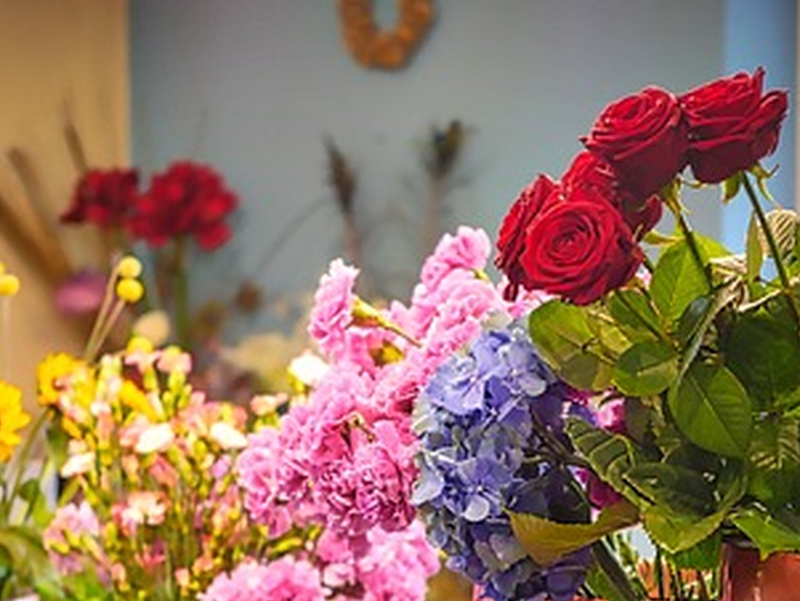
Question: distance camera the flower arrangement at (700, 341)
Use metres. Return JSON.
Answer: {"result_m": 1.84}

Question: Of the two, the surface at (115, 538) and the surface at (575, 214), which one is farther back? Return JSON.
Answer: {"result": "surface at (115, 538)"}

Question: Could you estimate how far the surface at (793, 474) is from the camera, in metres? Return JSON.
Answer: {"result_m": 1.87}

